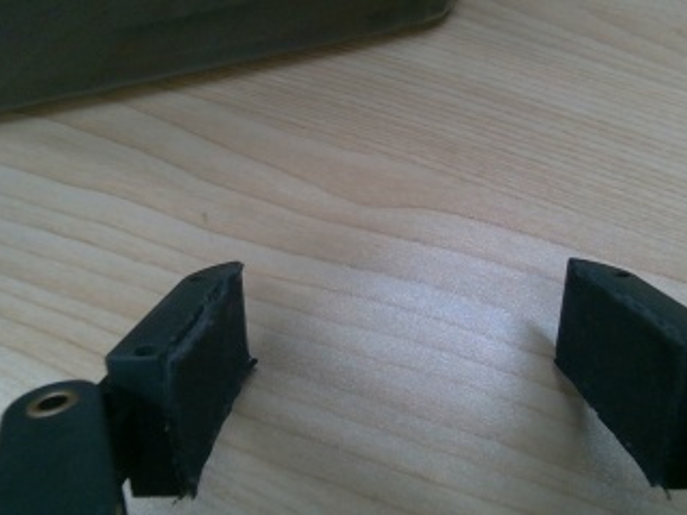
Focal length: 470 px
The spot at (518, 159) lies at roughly 5.2 in from the camera.
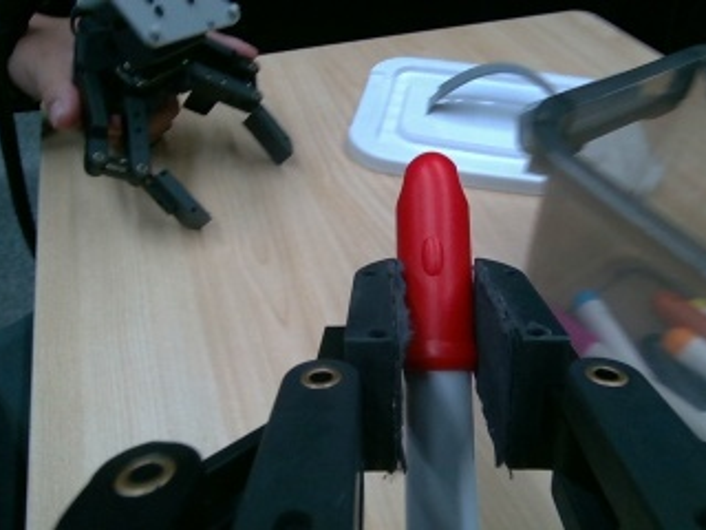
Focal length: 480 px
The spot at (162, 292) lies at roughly 11.4 in from the camera.
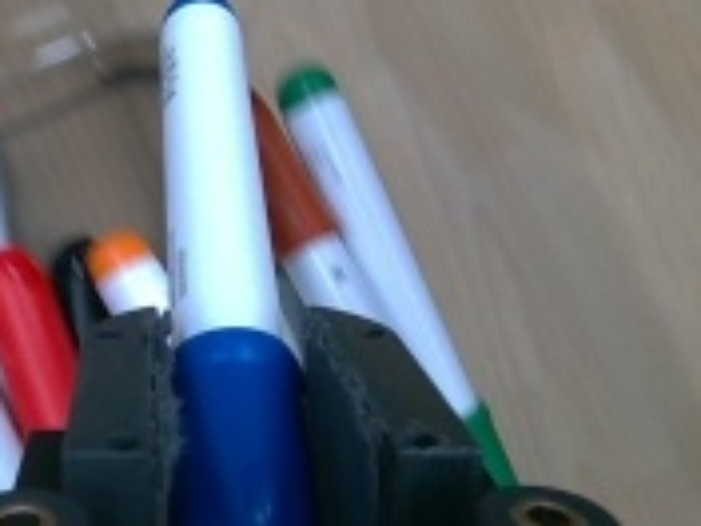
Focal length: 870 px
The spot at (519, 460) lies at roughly 9.4 in from the camera.
